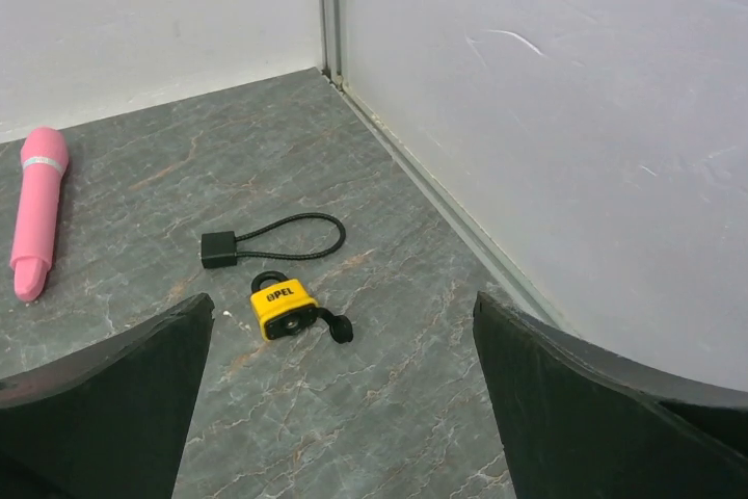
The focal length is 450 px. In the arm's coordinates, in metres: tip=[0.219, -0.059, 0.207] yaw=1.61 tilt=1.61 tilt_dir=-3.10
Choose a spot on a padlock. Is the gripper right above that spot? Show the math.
Padlock: at (287, 309)
Where the gripper would land: (353, 475)
Error right in the image ≈ -0.051 m
Error up in the image ≈ 0.114 m
Image right, in the arm's axes = (cos(yaw), sin(yaw)) = (cos(1.61), sin(1.61)) = (-0.039, 0.999)
Image up, in the arm's axes = (-sin(yaw), cos(yaw)) = (-0.999, -0.039)
Move = error right · image right + error up · image up = -0.051 · (-0.039, 0.999) + 0.114 · (-0.999, -0.039) = (-0.112, -0.055) m
New position = tip + move = (0.219, -0.059) + (-0.112, -0.055) = (0.107, -0.114) m
Length of the move = √((-0.112)² + (-0.055)²) = 0.125 m
Lined up (within 0.02 m)? 0.125 ≥ 0.02, so no
